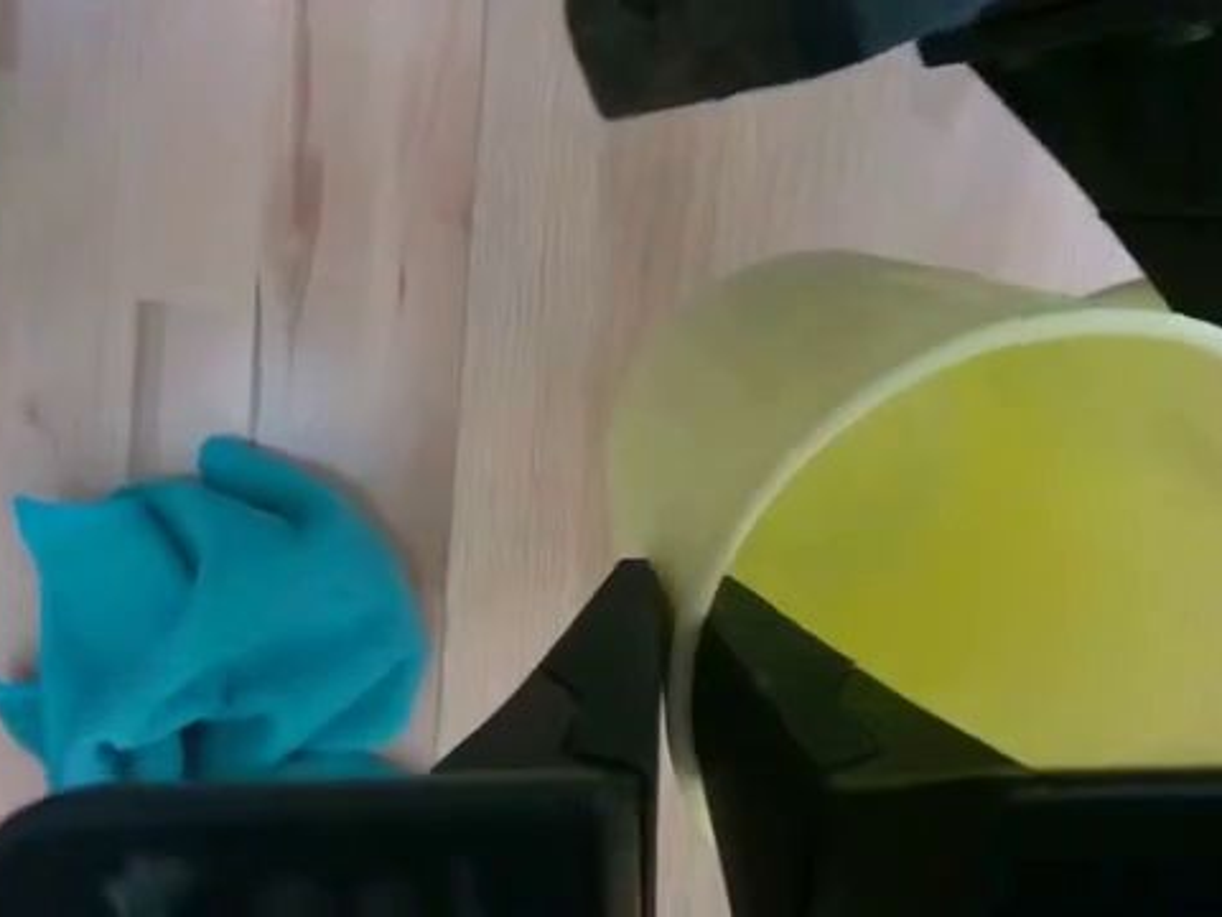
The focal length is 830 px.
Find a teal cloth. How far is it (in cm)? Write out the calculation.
Position in the image: (232, 658)
Endpoints: (41, 618), (412, 602)
Size in the image = √((412 − 41)² + (618 − 602)²) = 371 px
Real size ≈ 13.5 cm
Distance = focal length × real size ÷ size in the image = 830 × 13.5 ÷ 371 = 30.2 cm
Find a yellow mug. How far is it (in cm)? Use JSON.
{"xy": [1017, 480], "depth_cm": 13.8}
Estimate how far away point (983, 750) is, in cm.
6.3
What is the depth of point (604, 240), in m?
0.21
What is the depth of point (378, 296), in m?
0.34
